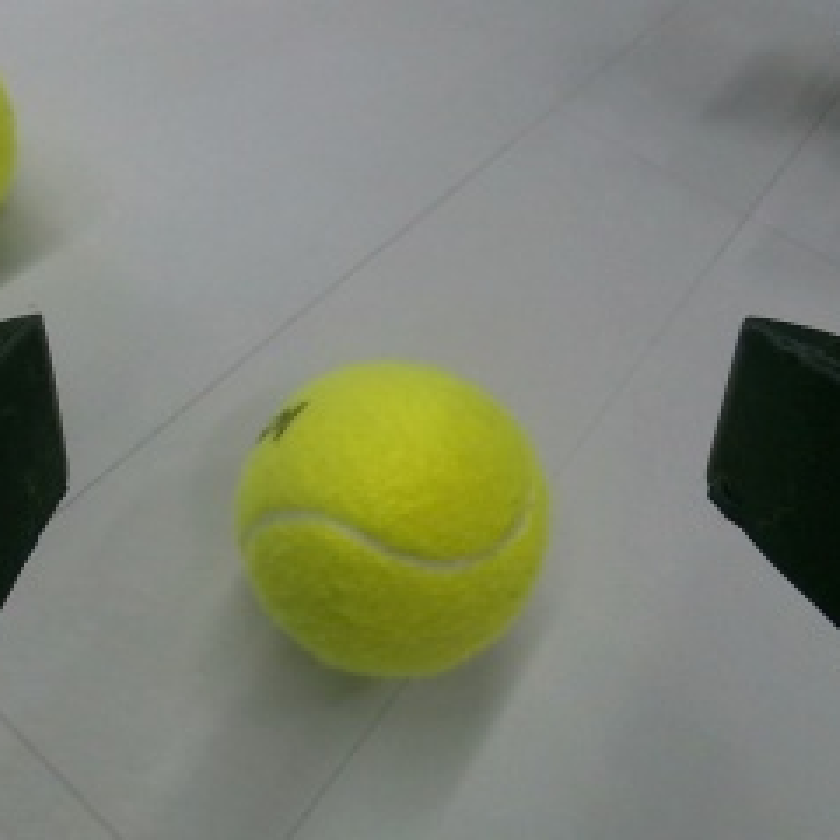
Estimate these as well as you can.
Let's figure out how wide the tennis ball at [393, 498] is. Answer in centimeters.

Around 6.2 cm, I'd say.

